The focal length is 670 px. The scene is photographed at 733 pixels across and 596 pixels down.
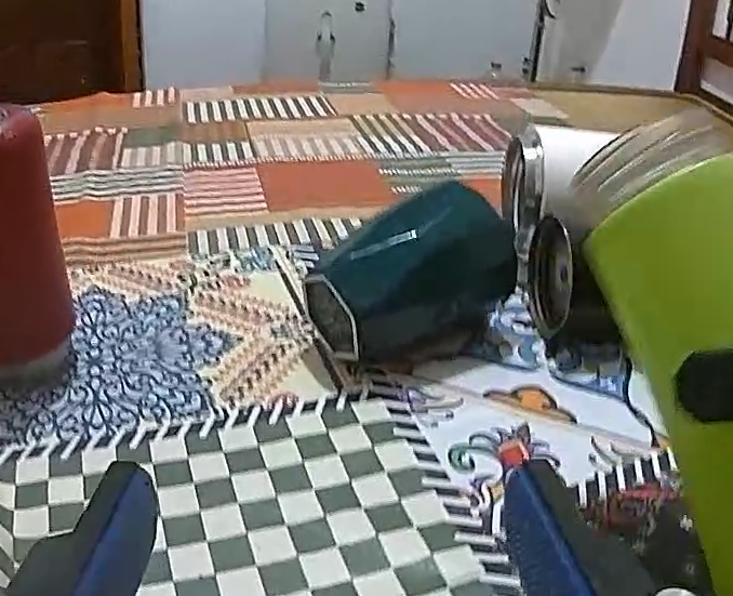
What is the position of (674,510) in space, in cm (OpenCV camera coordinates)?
(12.6, 8.5, 24.0)

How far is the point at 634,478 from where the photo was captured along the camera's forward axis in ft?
0.838

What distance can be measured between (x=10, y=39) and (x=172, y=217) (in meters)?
2.142

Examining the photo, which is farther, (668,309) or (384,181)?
(384,181)

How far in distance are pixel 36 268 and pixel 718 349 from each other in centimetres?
25.7

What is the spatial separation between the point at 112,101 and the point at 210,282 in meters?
1.064

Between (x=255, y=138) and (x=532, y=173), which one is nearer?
(x=532, y=173)

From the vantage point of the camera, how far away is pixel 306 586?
0.210 m

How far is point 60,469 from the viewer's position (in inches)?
9.69

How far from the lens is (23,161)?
239 millimetres

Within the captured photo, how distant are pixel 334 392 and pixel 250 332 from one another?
2.54 inches

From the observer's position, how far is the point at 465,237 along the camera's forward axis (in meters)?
0.300

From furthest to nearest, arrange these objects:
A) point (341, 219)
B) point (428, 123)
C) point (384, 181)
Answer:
point (428, 123), point (384, 181), point (341, 219)

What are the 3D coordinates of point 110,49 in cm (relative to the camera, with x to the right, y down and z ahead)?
(-104.7, -103.3, 247.0)

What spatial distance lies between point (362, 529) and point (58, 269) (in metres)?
0.175

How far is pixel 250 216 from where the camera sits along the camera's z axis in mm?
851

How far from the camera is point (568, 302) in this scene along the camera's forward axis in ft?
1.009

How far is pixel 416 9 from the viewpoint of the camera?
2.176 meters

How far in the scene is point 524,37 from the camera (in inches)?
91.94

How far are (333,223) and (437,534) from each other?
0.642 m

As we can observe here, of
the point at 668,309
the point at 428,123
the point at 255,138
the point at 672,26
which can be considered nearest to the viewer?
the point at 668,309

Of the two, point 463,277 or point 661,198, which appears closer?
point 661,198

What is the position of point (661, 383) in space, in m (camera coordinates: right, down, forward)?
(0.081, 0.023, 0.169)
